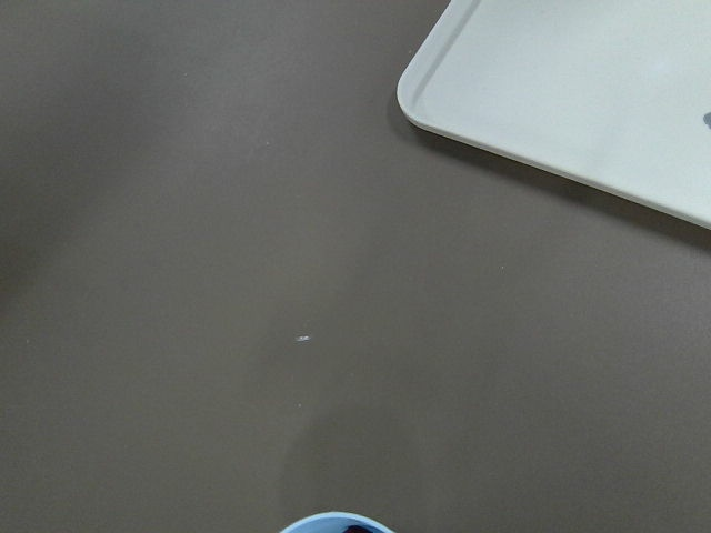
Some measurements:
**Question:** Compute the depth of the point at (562, 370) in camera coordinates. Give it in inches. No need to be exact.
**Answer:** 11

**Question:** Estimate the camera's range to the point at (549, 370). Give it in inches. No need to be exact.
**Answer:** 11

**Question:** State how much farther from the camera the point at (201, 91) is than the point at (573, 463). Give it in inches. No need to be exact.
**Answer:** 6

**Question:** What's the distance from my viewpoint to the point at (12, 119), in inches? No need to be exact.
**Answer:** 18

**Question:** Report the depth value at the point at (250, 433). Give it in inches. No need to be exact.
**Answer:** 12

**Question:** Depth estimate for the point at (238, 330), please. Give it in inches. No need to be exact.
**Answer:** 13

**Question:** Compute the norm of the vector from the point at (201, 91) to the point at (238, 330). Give it in inches. No need to be exact.
**Answer:** 8

